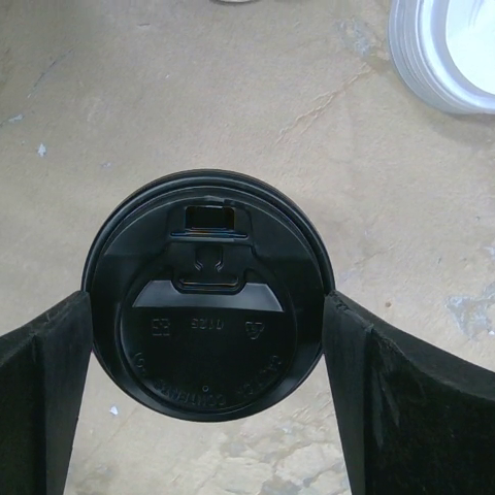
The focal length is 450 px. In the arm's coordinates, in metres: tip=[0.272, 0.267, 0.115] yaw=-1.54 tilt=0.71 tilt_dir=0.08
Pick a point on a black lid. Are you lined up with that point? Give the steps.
Black lid: pixel (208, 281)
Spot straight below the gripper: (207, 300)
Error right in the image: about 0.000 m
Error up in the image: about 0.007 m
Image right, in the arm's axes = (cos(yaw), sin(yaw)) = (cos(-1.54), sin(-1.54)) = (0.031, -1.000)
Image up, in the arm's axes = (-sin(yaw), cos(yaw)) = (1.000, 0.031)
Move = error right * image right + error up * image up = 0.000 * (0.031, -1.000) + 0.007 * (1.000, 0.031) = (0.007, 0.000) m
Goal = tip + move = (0.272, 0.267) + (0.007, 0.000) = (0.279, 0.267) m
Length of the move = sqrt(0.007^2 + 0.000^2) = 0.007 m
Lined up (within 0.02 m)? 0.007 < 0.02, so yes
